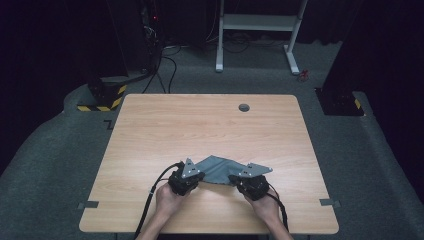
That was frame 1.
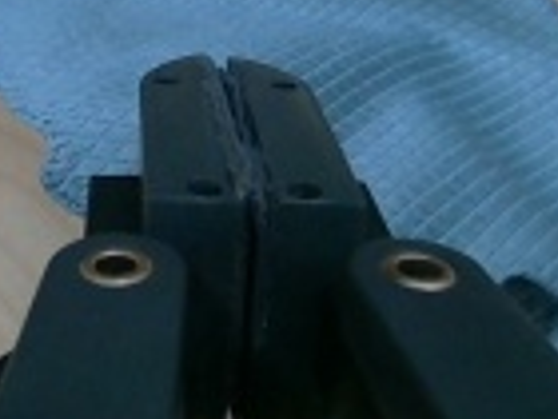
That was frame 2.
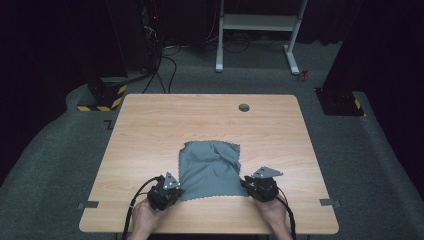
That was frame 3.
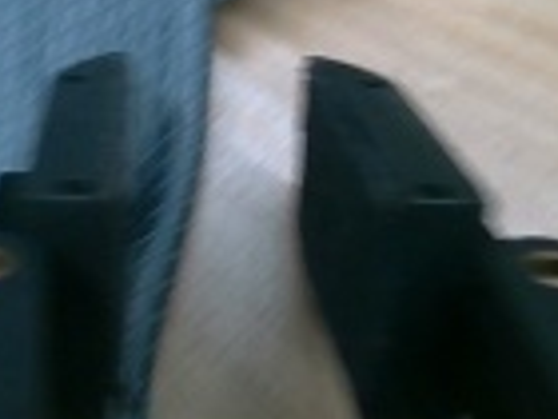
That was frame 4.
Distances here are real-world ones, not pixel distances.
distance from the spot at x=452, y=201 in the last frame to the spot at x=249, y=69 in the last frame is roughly 1.9 inches
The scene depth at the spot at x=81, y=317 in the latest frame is 2.9 inches.
